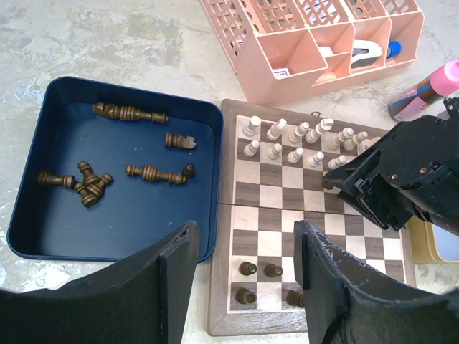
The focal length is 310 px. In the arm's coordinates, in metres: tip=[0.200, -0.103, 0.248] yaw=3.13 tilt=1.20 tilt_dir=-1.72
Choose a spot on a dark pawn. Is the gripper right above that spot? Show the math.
Dark pawn: pixel (247, 269)
Going straight down, the gripper lands at: (192, 261)
Offset right in the picture ≈ 0.056 m
Offset up in the picture ≈ -0.009 m
Picture right, in the arm's axes = (cos(yaw), sin(yaw)) = (cos(3.13), sin(3.13)) = (-1.000, 0.012)
Picture up, in the arm's axes = (-sin(yaw), cos(yaw)) = (-0.012, -1.000)
Move = offset right × picture right + offset up × picture up = 0.056 × (-1.000, 0.012) + (-0.009) × (-0.012, -1.000) = (-0.056, 0.010) m
New position = tip + move = (0.200, -0.103) + (-0.056, 0.010) = (0.144, -0.093) m
Length of the move = √((-0.056)² + 0.010²) = 0.057 m
Lined up (within 0.02 m)? 0.057 ≥ 0.02, so no
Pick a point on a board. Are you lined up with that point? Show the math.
Board: pixel (273, 195)
Going straight down, the gripper lands at: (192, 261)
Offset right in the picture ≈ 0.092 m
Offset up in the picture ≈ 0.082 m
Picture right, in the arm's axes = (cos(yaw), sin(yaw)) = (cos(3.13), sin(3.13)) = (-1.000, 0.012)
Picture up, in the arm's axes = (-sin(yaw), cos(yaw)) = (-0.012, -1.000)
Move = offset right × picture right + offset up × picture up = 0.092 × (-1.000, 0.012) + 0.082 × (-0.012, -1.000) = (-0.093, -0.081) m
New position = tip + move = (0.200, -0.103) + (-0.093, -0.081) = (0.107, -0.184) m
Length of the move = √((-0.093)² + (-0.081)²) = 0.123 m
Lined up (within 0.02 m)? 0.123 ≥ 0.02, so no
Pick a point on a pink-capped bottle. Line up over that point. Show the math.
Pink-capped bottle: pixel (446, 80)
Going straight down, the gripper lands at: (192, 261)
Offset right in the picture ≈ 0.321 m
Offset up in the picture ≈ 0.249 m
Picture right, in the arm's axes = (cos(yaw), sin(yaw)) = (cos(3.13), sin(3.13)) = (-1.000, 0.012)
Picture up, in the arm's axes = (-sin(yaw), cos(yaw)) = (-0.012, -1.000)
Move = offset right × picture right + offset up × picture up = 0.321 × (-1.000, 0.012) + 0.249 × (-0.012, -1.000) = (-0.324, -0.245) m
New position = tip + move = (0.200, -0.103) + (-0.324, -0.245) = (-0.124, -0.348) m
Length of the move = √((-0.324)² + (-0.245)²) = 0.406 m
Lined up before moving (within 0.02 m)? 0.406 ≥ 0.02, so no
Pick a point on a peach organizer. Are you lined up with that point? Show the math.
Peach organizer: pixel (336, 19)
Going straight down, the gripper lands at: (192, 261)
Offset right in the picture ≈ 0.182 m
Offset up in the picture ≈ 0.361 m
Picture right, in the arm's axes = (cos(yaw), sin(yaw)) = (cos(3.13), sin(3.13)) = (-1.000, 0.012)
Picture up, in the arm's axes = (-sin(yaw), cos(yaw)) = (-0.012, -1.000)
Move = offset right × picture right + offset up × picture up = 0.182 × (-1.000, 0.012) + 0.361 × (-0.012, -1.000) = (-0.186, -0.359) m
New position = tip + move = (0.200, -0.103) + (-0.186, -0.359) = (0.014, -0.462) m
Length of the move = √((-0.186)² + (-0.359)²) = 0.404 m
Lined up (within 0.02 m)? 0.404 ≥ 0.02, so no
